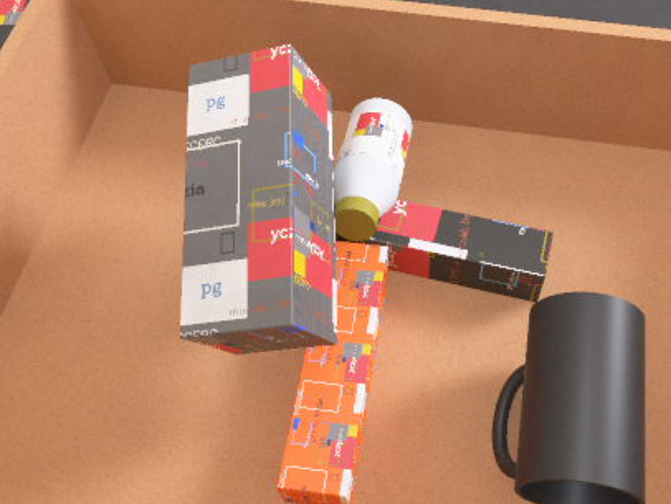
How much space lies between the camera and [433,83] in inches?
23.69

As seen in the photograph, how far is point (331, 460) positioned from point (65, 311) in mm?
241

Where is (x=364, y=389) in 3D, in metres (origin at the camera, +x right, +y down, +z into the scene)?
(0.019, 0.088, 0.488)

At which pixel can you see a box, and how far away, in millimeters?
(463,250), 531 millimeters

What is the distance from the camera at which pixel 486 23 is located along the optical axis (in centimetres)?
53.8

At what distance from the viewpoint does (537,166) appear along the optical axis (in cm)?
61.1

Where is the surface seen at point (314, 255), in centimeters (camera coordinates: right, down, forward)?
(-1.2, 0.2, 46.4)

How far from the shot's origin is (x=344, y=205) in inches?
19.78

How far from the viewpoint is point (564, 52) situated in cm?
54.4

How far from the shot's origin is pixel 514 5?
1.708m

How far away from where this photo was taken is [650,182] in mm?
594

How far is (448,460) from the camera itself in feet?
1.630

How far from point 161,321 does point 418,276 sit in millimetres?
192
